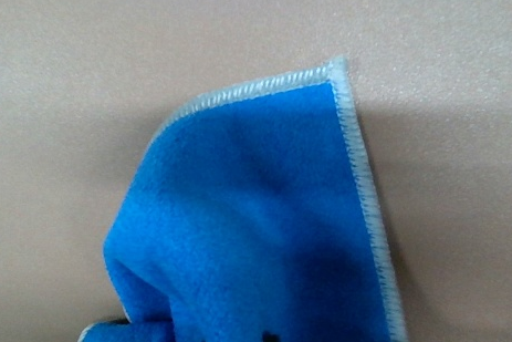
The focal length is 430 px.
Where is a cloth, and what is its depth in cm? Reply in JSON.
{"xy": [247, 232], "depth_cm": 14.3}
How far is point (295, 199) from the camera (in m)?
0.159
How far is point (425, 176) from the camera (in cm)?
15.6
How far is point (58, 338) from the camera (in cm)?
21.0
